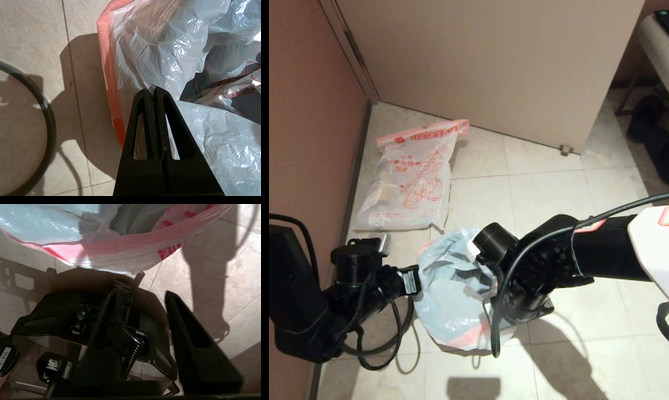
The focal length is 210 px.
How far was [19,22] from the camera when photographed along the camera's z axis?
0.356 m

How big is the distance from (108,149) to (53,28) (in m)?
0.236

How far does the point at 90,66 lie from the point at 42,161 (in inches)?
7.35

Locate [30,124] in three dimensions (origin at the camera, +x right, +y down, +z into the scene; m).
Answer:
(-0.170, 0.046, 0.361)

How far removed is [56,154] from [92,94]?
12.4 centimetres

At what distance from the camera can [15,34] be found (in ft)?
1.161

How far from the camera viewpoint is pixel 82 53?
38.4 cm

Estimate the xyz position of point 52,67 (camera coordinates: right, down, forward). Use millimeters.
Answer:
(-135, -52, 370)

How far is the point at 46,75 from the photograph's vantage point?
368 mm

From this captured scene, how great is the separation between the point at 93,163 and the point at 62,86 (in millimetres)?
149

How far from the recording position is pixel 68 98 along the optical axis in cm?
37.8

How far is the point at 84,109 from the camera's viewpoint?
0.385 m

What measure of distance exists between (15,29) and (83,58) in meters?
0.118

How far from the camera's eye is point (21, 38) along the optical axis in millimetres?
356

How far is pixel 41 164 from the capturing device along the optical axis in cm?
36.4

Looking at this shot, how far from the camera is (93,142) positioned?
1.275 ft

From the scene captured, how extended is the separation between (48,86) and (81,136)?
10.5 cm

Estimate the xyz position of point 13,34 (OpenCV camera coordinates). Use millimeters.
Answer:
(-192, -104, 353)
